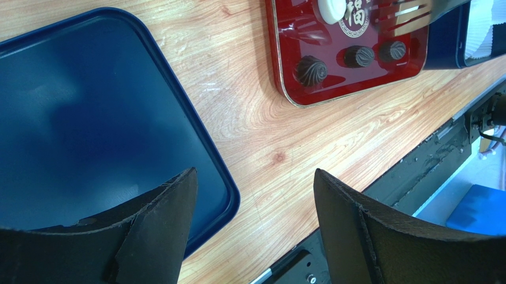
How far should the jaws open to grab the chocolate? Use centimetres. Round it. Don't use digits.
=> three centimetres
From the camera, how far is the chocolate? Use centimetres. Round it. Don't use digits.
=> twenty-four centimetres
